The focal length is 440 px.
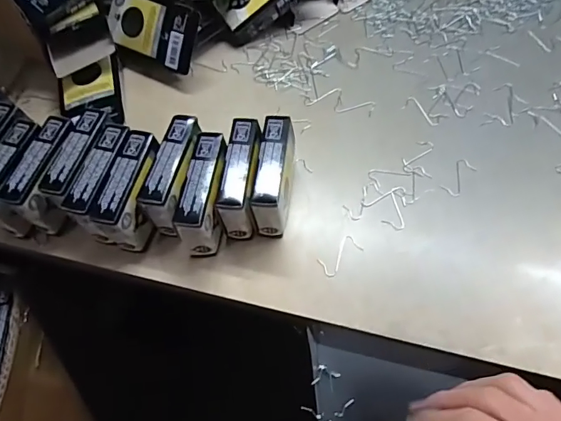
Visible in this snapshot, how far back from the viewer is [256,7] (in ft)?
1.325

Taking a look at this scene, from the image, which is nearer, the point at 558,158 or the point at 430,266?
the point at 430,266

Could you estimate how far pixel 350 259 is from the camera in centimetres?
32.3

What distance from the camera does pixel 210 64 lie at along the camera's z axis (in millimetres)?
415

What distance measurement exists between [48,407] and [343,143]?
353 millimetres

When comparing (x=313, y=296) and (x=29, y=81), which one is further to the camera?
(x=29, y=81)

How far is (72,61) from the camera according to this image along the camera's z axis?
376 mm

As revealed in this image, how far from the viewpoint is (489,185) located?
347 millimetres

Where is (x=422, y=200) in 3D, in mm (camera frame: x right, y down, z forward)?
(113, -8, 344)

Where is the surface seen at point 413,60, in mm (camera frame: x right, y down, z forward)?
(125, -140, 408)

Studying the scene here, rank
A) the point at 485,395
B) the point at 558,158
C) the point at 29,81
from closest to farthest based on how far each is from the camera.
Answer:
the point at 485,395 < the point at 558,158 < the point at 29,81

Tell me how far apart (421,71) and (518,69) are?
3.49 inches

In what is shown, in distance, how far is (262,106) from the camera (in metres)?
0.388

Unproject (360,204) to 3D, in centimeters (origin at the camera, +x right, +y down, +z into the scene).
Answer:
(6.3, -0.5, 34.4)

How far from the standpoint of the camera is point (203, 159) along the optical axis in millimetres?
300

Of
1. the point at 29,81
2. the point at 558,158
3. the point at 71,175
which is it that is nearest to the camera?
the point at 71,175

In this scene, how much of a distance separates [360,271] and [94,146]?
210 mm

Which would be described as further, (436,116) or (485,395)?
(436,116)

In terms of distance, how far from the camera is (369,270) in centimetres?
31.8

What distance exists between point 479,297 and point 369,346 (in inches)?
3.35

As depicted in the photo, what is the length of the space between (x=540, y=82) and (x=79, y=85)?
16.14 inches

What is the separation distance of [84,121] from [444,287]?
285mm

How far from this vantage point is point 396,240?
32.9cm
